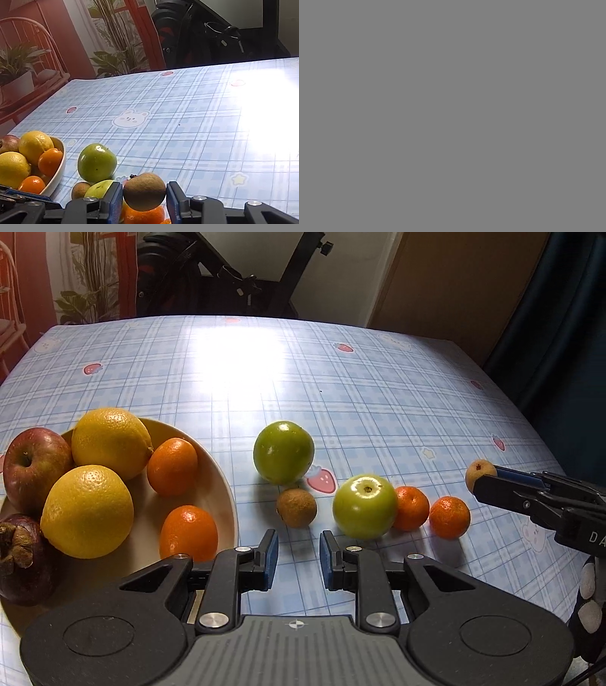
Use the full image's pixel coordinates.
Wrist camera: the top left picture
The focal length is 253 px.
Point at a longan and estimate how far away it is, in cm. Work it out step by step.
Pixel: (144, 191)
Endpoints: (137, 175), (152, 209)
Apparent span = √((152 − 137)² + (209 − 175)²) = 37 px
True span ≈ 2.1 cm
Distance from the camera = focal length × true span ÷ apparent span = 253 × 2.1 ÷ 37 = 14.4 cm
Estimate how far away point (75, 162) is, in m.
0.363
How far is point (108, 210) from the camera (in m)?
0.095
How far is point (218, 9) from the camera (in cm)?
125.6
